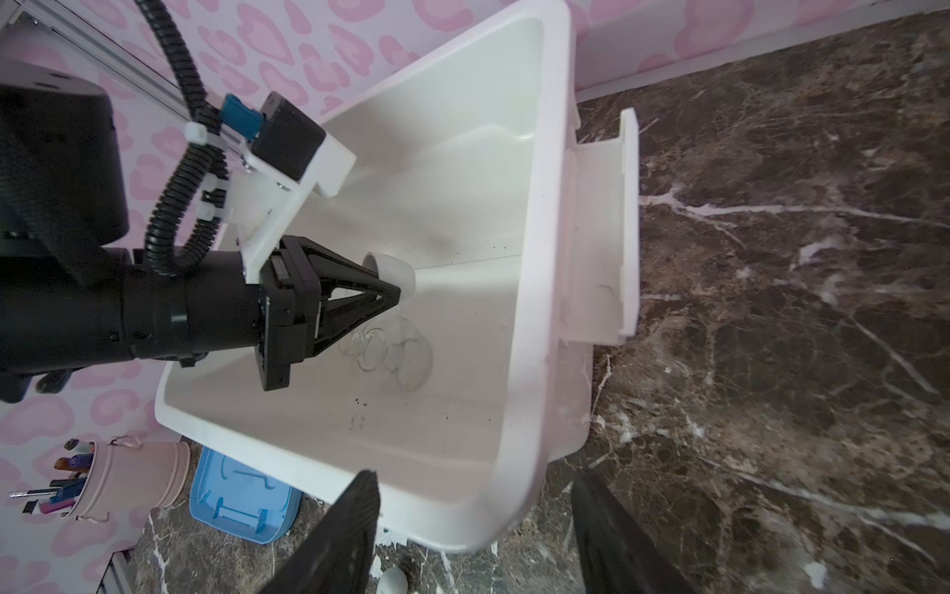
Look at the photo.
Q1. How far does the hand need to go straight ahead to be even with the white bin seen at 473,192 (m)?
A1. Approx. 0.246 m.

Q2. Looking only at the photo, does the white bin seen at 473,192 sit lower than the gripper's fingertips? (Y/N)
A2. N.

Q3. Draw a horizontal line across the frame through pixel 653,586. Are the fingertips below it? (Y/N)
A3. N.

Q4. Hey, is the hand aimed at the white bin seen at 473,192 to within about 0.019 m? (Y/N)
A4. N.

